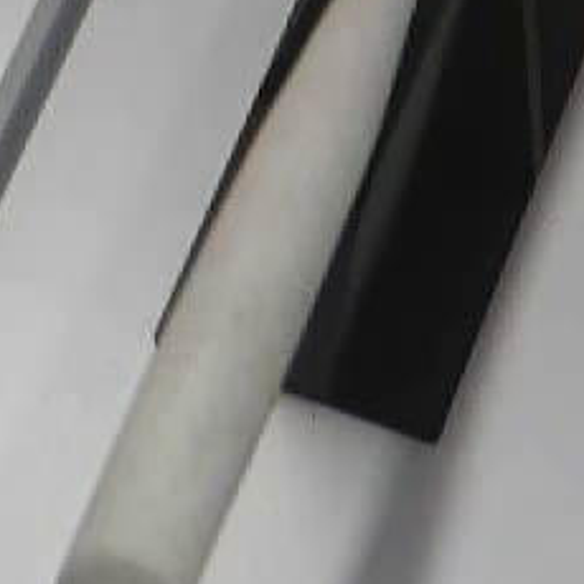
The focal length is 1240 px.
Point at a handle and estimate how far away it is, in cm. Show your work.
Pixel: (194, 425)
Edges: (191, 266), (308, 315)
Size in the image = √((308 − 191)² + (315 − 266)²) = 127 px
Real size ≈ 1.8 cm
Distance from the camera = focal length × real size / size in the image = 1240 × 1.8 / 127 = 17.6 cm
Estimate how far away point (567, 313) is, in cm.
31.7
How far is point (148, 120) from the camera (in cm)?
33.6
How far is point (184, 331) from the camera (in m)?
0.169
